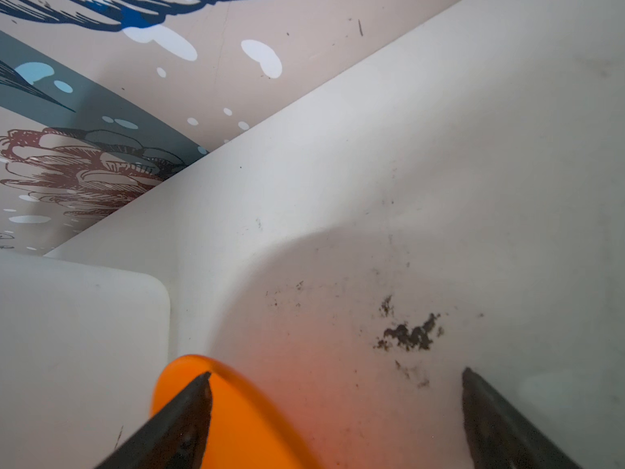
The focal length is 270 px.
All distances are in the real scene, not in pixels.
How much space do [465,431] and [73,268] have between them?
22.7cm

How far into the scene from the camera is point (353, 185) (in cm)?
14.2

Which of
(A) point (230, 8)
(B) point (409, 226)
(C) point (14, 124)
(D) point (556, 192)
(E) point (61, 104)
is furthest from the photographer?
(C) point (14, 124)

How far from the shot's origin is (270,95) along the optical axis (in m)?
0.203

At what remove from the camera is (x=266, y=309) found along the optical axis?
0.165 m

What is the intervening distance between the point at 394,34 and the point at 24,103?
279 millimetres

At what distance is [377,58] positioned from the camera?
0.147 metres

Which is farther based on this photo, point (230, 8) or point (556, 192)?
point (230, 8)

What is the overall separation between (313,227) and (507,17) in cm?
12.5

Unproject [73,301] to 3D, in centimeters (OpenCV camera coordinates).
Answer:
(-13.9, 3.6, 17.4)

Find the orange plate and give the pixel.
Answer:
(245,423)

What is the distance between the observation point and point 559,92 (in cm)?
9.1

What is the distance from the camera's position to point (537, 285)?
0.086m

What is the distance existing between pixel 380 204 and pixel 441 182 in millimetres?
29

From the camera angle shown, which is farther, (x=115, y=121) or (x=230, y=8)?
(x=115, y=121)

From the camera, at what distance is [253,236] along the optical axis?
18.5 cm

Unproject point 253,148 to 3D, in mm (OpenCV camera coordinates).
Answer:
(-42, -59, 205)

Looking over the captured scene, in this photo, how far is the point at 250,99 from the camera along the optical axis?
0.687 feet
